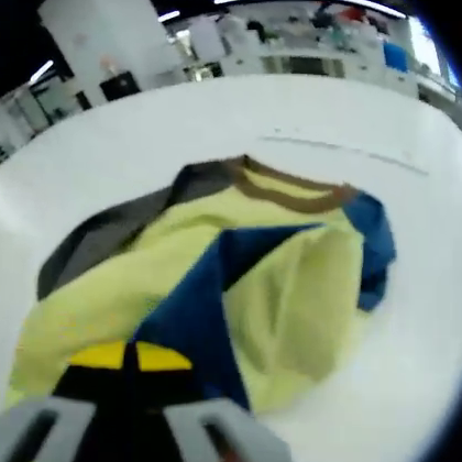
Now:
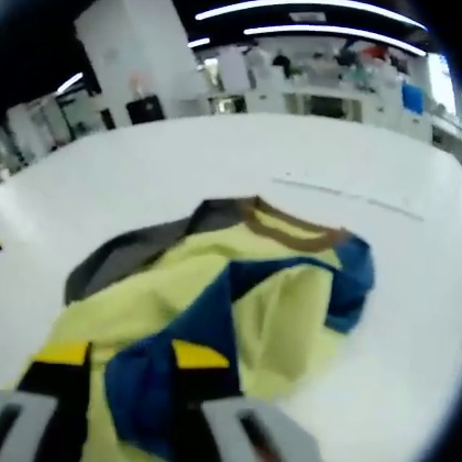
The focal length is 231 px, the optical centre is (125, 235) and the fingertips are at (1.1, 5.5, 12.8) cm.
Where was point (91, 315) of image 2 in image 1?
[64, 309]
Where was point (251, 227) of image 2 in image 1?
[243, 190]
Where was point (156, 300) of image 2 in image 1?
[136, 287]
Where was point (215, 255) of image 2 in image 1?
[203, 227]
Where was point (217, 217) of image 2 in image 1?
[201, 182]
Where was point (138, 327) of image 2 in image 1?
[116, 320]
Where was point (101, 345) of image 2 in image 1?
[76, 346]
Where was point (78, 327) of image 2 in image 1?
[51, 325]
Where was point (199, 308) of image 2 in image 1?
[186, 293]
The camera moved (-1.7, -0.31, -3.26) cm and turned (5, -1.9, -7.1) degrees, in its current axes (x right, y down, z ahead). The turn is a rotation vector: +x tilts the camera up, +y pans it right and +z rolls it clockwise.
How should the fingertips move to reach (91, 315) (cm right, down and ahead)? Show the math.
Match in image 1: (64, 309)
Lens distortion: too large to triangulate
Estimated depth ≈ 16.6 cm
Right of the camera ≈ -2.5 cm
Down from the camera ≈ 6.1 cm
From the fingertips = (right, down, depth) - fingertips = (-2.5, 6.1, 16.6) - (1.1, 5.5, 12.8) = (-3.6, 0.6, 3.8) cm
If I closed now, would that point be between the fingertips? no
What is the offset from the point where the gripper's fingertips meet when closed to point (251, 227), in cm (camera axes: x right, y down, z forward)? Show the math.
Match in image 1: (243, 190)
Lens distortion: too large to triangulate
Estimated depth ≈ 24.3 cm
Right of the camera ≈ 14.8 cm
Down from the camera ≈ -0.9 cm
From the fingertips = (right, down, depth) - fingertips = (14.8, -0.9, 24.3) - (1.1, 5.5, 12.8) = (13.7, -6.4, 11.5) cm
If I closed now, would that point be between the fingertips? no
